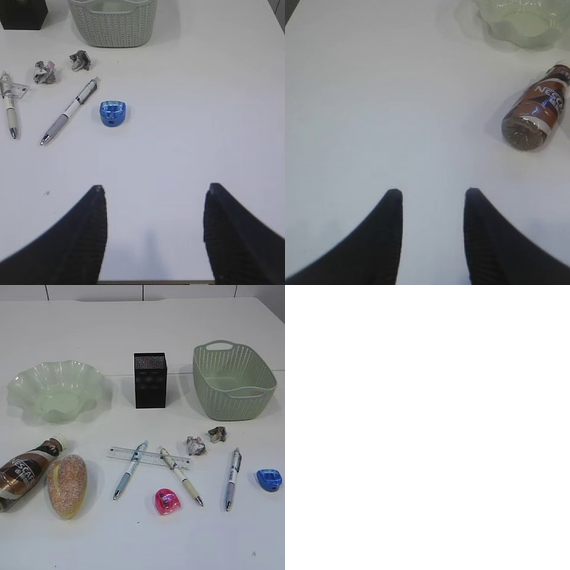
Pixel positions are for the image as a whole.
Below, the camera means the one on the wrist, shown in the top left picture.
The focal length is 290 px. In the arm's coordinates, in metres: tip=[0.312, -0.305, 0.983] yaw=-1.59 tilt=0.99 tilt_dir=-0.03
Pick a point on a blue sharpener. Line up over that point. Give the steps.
Blue sharpener: at (113, 113)
Going straight down, the gripper lands at: (148, 267)
Error right in the image ≈ -0.049 m
Error up in the image ≈ 0.201 m
Image right, in the arm's axes = (cos(yaw), sin(yaw)) = (cos(-1.59), sin(-1.59)) = (-0.019, -1.000)
Image up, in the arm's axes = (-sin(yaw), cos(yaw)) = (1.000, -0.019)
Move = error right × image right + error up × image up = -0.049 × (-0.019, -1.000) + 0.201 × (1.000, -0.019) = (0.202, 0.045) m
Target = tip + move = (0.312, -0.305) + (0.202, 0.045) = (0.514, -0.260) m
Distance to move = √(0.202² + 0.045²) = 0.207 m
Lined up before the move (within 0.02 m)? 0.207 ≥ 0.02, so no
